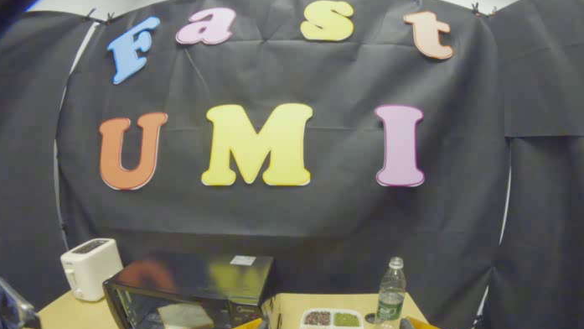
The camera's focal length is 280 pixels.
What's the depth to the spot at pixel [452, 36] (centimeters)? 82.0 cm
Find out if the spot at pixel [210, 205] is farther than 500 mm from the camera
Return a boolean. True
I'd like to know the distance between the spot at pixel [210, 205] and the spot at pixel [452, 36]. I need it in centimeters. 114.3 cm
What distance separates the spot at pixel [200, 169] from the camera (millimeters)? 834 mm
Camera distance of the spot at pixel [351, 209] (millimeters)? 799 mm
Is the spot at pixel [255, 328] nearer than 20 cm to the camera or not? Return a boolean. True
